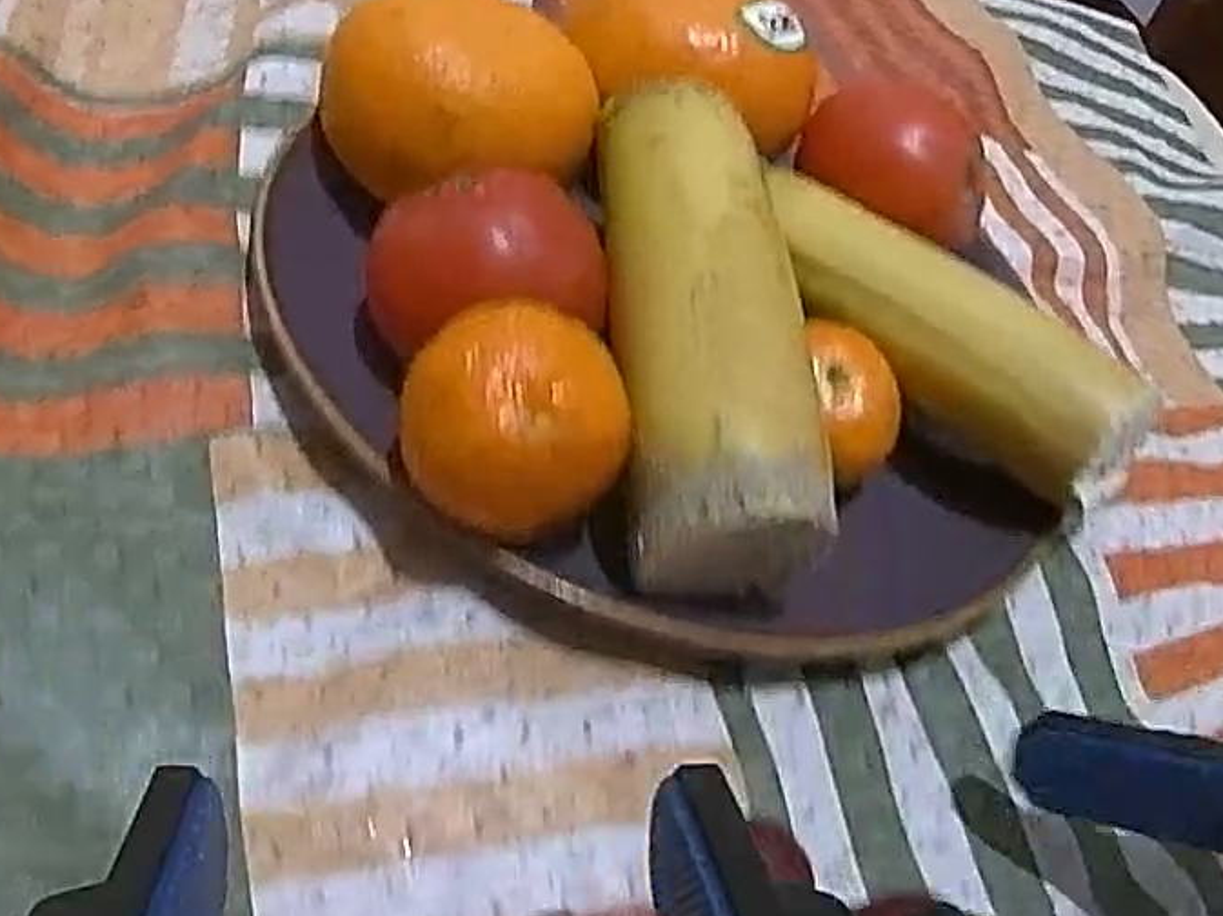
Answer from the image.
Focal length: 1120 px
Shifting the red tomato at pixel column 457, row 244 onto where the small orange at pixel column 517, row 417 is means going, along the camera's axes, 1 cm to the right, 3 cm down and 2 cm back.
Sliding the red tomato at pixel column 457, row 244 over to the plate at pixel column 942, row 531 would move it in the image in this vertical direction: down.
The plate at pixel column 942, row 531, compared to the small orange at pixel column 517, row 417, appears on the right side in the image.
